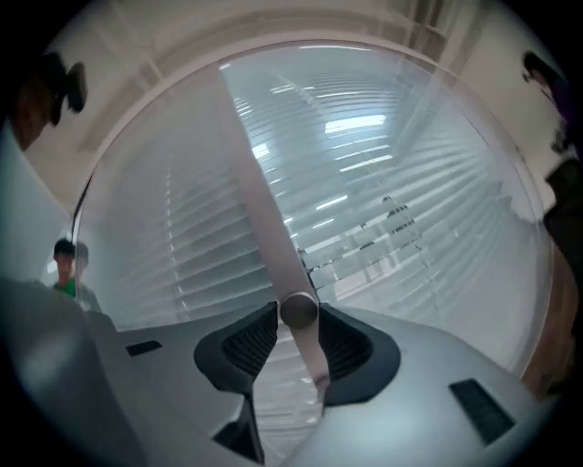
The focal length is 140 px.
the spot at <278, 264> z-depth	13.4 cm
